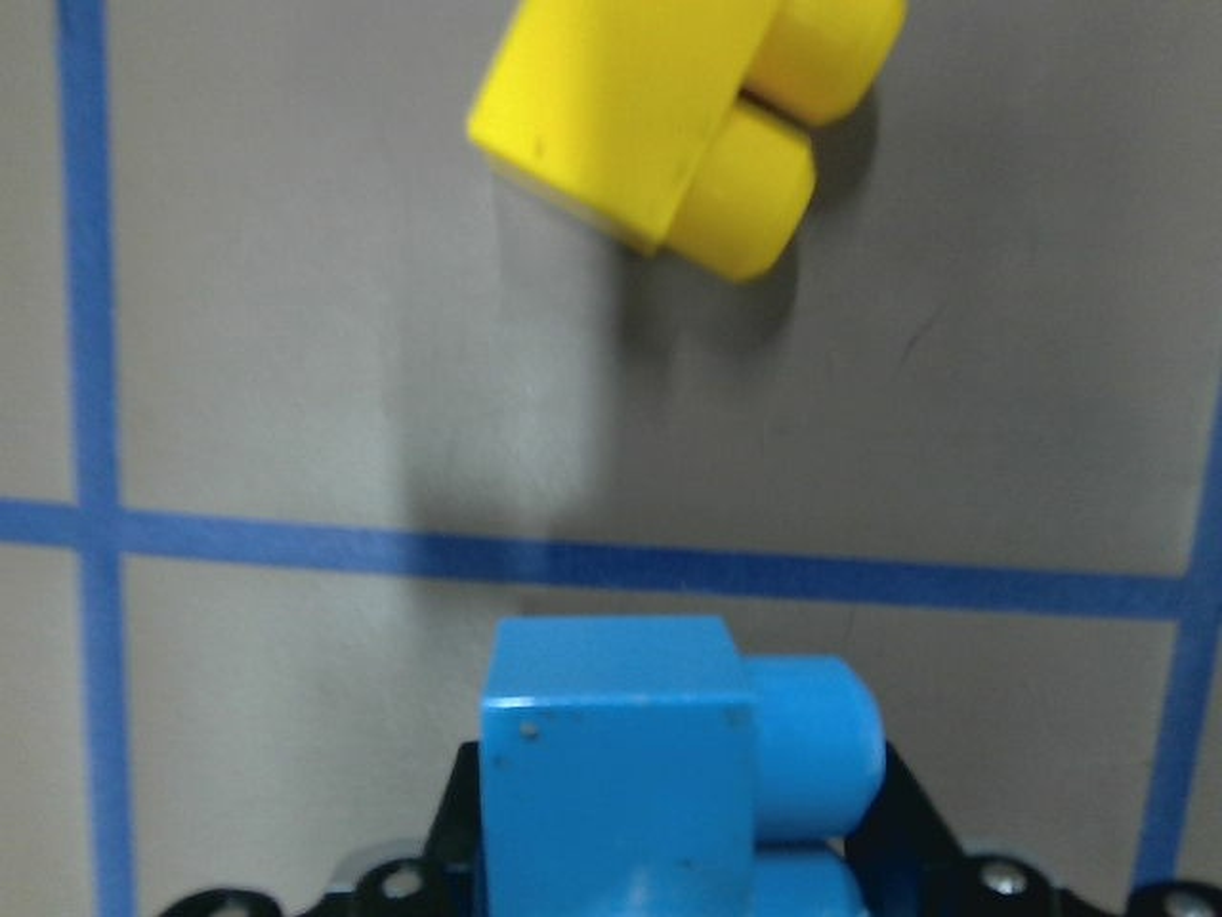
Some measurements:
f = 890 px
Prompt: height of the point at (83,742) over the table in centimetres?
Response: 0.0 cm

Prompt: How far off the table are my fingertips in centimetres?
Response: 3.7 cm

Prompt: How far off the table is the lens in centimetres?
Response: 18.6 cm

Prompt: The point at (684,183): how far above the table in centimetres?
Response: 2.5 cm

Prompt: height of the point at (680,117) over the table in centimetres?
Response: 2.6 cm

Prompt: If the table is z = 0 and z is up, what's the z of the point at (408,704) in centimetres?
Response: 0.0 cm

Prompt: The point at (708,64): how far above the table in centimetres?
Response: 2.6 cm

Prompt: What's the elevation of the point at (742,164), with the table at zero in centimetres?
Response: 2.4 cm

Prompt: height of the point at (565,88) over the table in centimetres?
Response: 2.7 cm

